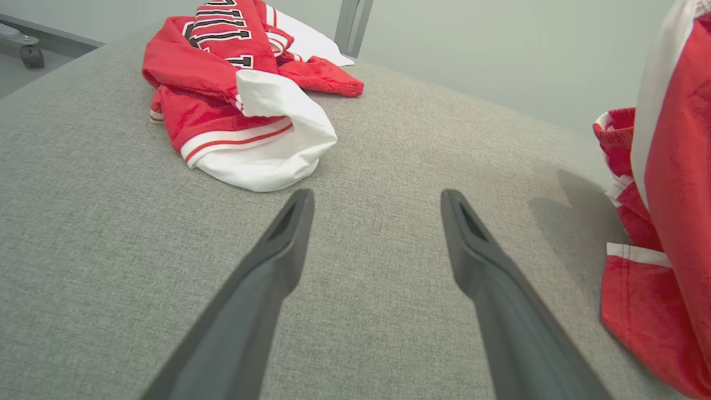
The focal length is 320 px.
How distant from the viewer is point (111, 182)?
0.664 ft

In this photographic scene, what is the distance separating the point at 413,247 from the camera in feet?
0.73

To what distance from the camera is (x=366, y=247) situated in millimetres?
214

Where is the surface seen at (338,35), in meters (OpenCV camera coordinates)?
(-0.039, -0.368, 0.690)

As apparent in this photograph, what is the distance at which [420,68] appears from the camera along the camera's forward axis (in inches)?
28.61

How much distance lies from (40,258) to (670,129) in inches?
14.55

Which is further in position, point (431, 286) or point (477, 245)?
point (431, 286)

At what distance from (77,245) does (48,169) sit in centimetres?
6.6

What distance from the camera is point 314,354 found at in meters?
0.18

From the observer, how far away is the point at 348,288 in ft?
0.65

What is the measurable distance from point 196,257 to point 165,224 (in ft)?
0.10

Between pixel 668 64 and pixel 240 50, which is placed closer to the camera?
pixel 668 64

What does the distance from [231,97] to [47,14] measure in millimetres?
876

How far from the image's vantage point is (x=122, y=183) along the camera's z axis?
20.3cm

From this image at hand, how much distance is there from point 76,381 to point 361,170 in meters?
0.20

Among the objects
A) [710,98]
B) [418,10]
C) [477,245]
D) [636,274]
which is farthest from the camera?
[418,10]

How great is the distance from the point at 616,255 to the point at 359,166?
231 millimetres

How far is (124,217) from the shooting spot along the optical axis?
0.626 ft

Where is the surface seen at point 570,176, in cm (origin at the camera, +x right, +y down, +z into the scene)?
(23.5, -2.5, 33.7)

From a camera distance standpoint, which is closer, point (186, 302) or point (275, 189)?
point (186, 302)

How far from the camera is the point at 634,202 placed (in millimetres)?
266

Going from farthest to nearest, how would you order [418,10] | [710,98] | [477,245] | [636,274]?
[418,10] → [636,274] → [710,98] → [477,245]

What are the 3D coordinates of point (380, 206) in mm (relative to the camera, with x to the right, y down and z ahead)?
(19, 4, 237)
